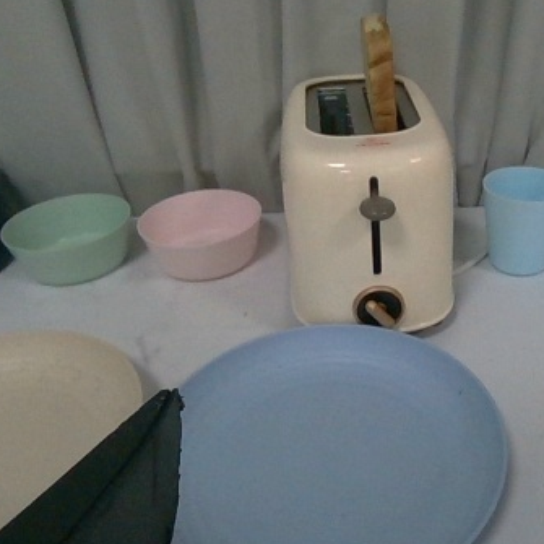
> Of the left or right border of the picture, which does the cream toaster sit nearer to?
right
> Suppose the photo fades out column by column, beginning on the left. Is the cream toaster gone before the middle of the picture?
no
